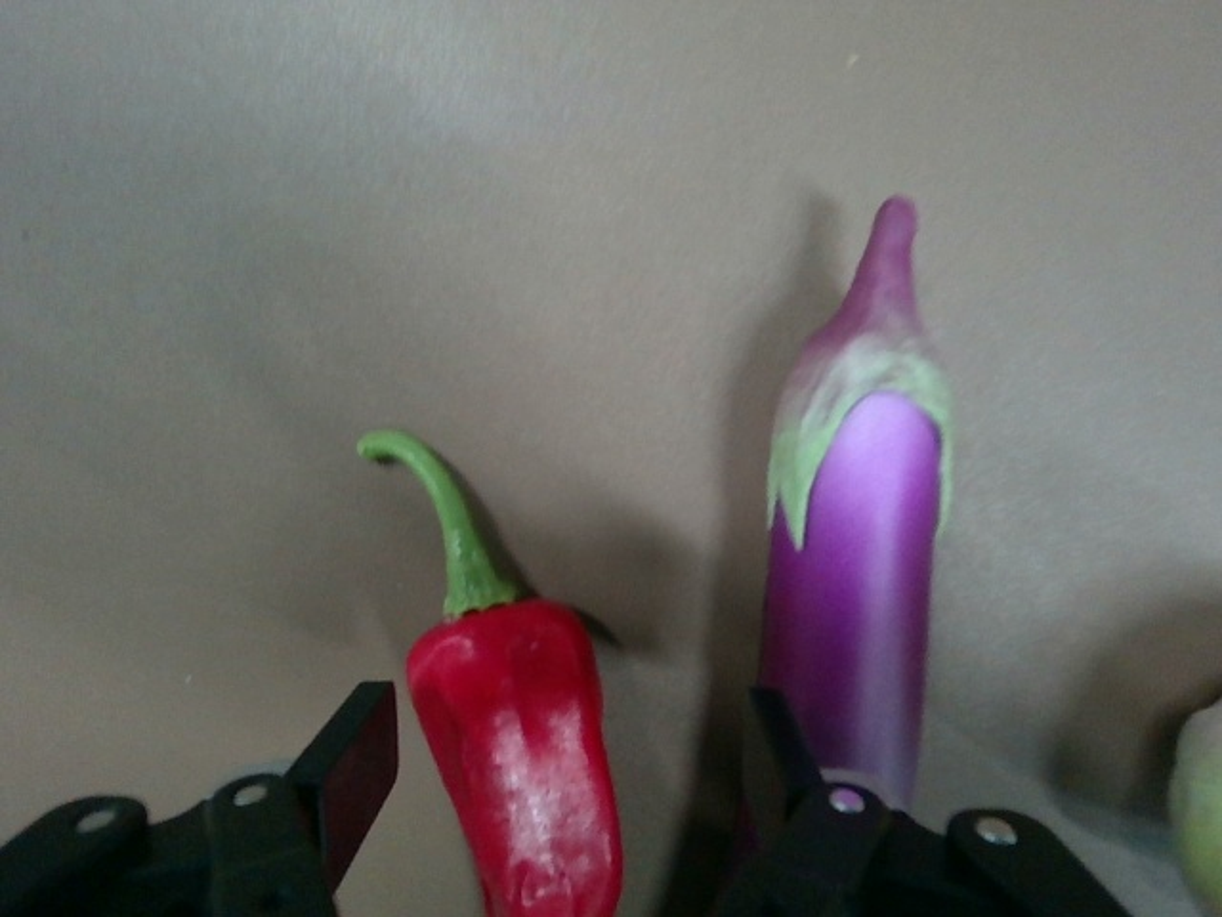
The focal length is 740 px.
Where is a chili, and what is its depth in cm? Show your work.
Location: (516, 763)
Edges: (409, 692), (592, 653)
Apparent span = √((592 − 409)² + (692 − 653)²) = 187 px
Actual span ≈ 4.0 cm
Depth = focal length × actual span / apparent span = 740 × 4.0 / 187 = 15.8 cm
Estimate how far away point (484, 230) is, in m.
0.170
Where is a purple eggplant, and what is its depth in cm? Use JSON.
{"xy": [860, 574], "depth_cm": 14.3}
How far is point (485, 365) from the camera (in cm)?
17.5
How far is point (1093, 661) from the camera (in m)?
0.185
